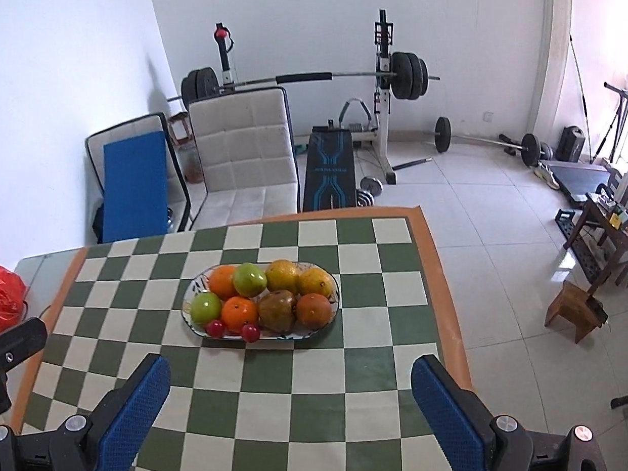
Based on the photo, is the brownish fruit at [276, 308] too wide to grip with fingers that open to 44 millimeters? yes
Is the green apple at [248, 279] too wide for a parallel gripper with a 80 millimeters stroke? no
